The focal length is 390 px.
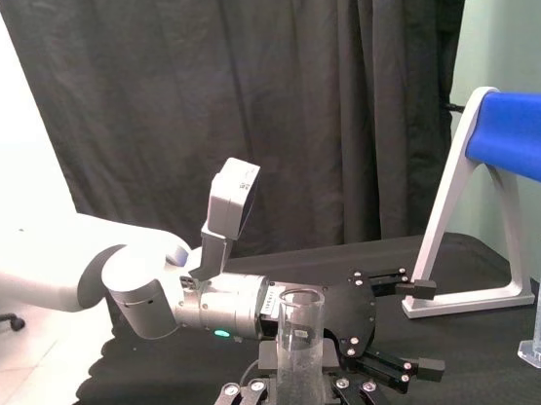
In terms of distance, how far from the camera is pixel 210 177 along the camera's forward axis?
47.21 inches

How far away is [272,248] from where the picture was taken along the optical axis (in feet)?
4.104

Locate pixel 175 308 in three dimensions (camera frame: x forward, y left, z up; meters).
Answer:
(0.338, 0.084, -0.094)

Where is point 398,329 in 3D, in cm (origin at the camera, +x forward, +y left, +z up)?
(46.7, -15.8, -15.8)

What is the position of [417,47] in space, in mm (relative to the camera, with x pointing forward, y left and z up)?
(760, -289, 306)

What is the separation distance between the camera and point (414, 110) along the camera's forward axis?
30.84 inches

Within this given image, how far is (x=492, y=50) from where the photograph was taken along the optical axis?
996mm

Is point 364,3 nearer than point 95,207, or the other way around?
point 364,3

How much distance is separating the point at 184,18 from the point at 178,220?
0.595 m

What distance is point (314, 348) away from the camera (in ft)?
0.461

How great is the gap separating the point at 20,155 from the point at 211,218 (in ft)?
6.123

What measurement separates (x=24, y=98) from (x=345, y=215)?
1.498m

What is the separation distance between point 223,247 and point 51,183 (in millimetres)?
1803

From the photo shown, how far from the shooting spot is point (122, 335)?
531mm

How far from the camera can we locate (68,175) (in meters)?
1.167

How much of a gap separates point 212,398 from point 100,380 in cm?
14.9

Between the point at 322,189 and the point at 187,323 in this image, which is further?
the point at 322,189

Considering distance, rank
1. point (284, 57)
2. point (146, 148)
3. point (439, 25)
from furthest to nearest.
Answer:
1. point (146, 148)
2. point (284, 57)
3. point (439, 25)

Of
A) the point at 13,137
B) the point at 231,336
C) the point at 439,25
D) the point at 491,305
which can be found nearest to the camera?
the point at 231,336

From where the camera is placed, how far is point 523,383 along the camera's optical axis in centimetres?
36.5

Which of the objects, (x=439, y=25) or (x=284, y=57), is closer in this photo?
(x=439, y=25)

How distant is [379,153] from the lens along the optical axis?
32.50 inches

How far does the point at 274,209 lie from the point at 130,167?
47.1 cm
